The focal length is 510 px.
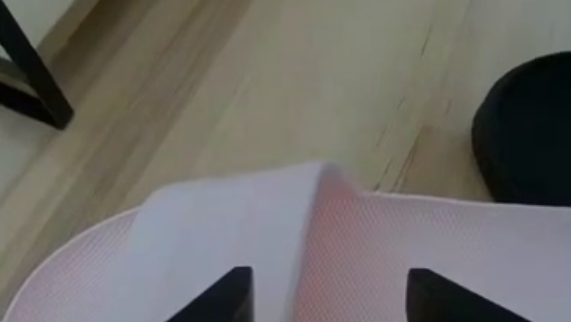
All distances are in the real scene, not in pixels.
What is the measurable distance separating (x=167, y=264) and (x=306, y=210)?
50 millimetres

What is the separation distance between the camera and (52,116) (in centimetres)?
24.5

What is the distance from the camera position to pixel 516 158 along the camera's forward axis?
0.715 ft

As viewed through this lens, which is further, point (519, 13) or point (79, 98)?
point (519, 13)

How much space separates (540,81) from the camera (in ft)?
0.768

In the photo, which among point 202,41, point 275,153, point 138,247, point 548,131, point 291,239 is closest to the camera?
point 291,239

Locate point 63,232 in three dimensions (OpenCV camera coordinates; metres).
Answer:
(-0.100, 0.033, 0.228)

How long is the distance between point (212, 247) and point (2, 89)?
16.1cm

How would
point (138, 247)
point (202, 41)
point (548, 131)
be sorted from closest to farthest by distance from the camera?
point (138, 247) < point (548, 131) < point (202, 41)

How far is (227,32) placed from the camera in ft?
0.951

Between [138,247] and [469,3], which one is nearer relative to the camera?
[138,247]

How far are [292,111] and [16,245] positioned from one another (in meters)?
0.145

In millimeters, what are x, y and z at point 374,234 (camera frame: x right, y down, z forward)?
(30, 25, 172)

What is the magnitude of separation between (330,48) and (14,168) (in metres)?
0.173

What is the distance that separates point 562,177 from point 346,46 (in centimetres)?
13.1

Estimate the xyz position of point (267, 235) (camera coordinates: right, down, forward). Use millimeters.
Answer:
(-6, 23, 155)

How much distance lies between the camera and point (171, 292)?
0.159 metres

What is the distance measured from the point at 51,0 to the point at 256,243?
15.5cm

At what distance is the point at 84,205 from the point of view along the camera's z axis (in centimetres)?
23.5

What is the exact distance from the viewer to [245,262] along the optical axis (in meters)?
0.151

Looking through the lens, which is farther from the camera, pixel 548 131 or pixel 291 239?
pixel 548 131

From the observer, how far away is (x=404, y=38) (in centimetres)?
29.1

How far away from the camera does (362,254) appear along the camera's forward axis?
0.167m
